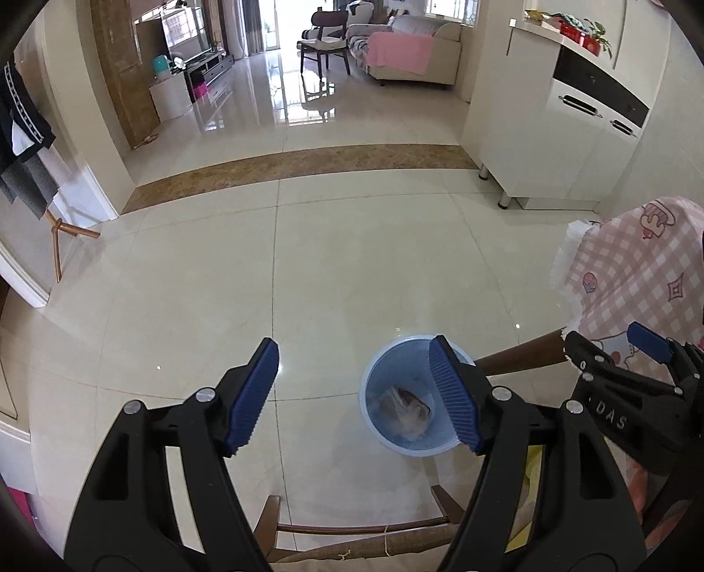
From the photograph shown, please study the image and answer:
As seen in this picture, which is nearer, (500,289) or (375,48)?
(500,289)

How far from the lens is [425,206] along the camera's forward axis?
1.125m

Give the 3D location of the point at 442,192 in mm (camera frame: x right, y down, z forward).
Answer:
(414, -369, 1187)

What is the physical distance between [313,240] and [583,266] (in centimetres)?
86.6

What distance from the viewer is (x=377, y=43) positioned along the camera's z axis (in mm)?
1719

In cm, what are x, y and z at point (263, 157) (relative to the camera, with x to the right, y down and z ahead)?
(-49.9, -62.7, 134.7)

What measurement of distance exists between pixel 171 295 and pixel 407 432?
91.4 cm

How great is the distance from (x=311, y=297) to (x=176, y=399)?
22.39 inches

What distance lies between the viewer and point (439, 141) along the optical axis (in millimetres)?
1486

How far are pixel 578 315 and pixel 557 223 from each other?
3.785 ft

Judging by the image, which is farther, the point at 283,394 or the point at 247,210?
the point at 247,210

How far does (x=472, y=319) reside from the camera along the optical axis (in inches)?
32.46

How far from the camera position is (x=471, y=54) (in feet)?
5.440

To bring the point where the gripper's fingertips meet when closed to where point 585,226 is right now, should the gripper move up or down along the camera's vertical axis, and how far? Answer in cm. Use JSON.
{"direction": "up", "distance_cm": 9.2}

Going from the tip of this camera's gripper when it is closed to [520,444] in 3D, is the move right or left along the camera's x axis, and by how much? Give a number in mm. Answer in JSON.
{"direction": "right", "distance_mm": 42}

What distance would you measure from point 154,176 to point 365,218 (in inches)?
55.69

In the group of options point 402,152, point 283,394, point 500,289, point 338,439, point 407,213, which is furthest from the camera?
point 402,152

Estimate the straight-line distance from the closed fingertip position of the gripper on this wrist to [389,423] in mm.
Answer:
593

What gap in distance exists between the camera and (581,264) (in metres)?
0.273

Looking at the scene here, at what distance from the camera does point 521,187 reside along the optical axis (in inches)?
41.64

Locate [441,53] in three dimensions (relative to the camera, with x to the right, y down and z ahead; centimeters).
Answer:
(79.9, -199.3, 179.1)

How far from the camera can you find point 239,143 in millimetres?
1464

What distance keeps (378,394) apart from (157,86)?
3080 millimetres

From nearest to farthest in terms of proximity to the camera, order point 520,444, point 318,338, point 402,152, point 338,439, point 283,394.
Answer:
point 520,444
point 338,439
point 283,394
point 318,338
point 402,152

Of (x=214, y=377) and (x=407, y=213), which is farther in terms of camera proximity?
(x=407, y=213)

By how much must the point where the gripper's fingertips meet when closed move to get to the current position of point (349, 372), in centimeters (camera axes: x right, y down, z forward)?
(-1.4, 24.8, 60.0)

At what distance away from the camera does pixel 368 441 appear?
0.619m
